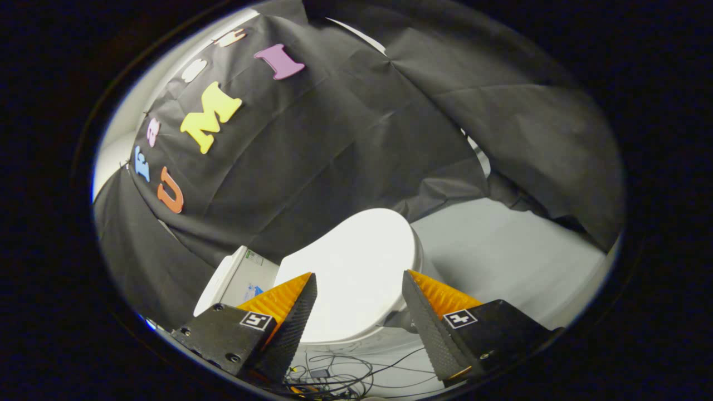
need distance the point at column 249, row 218 to the pale grey floor at column 502, row 250
=> Looks like 129 cm.
How far is the point at column 393, row 288 to the point at column 397, row 239?
=> Just about 10 cm.
Camera-to-point at column 322, row 190 range?
=> Depth: 95 cm.
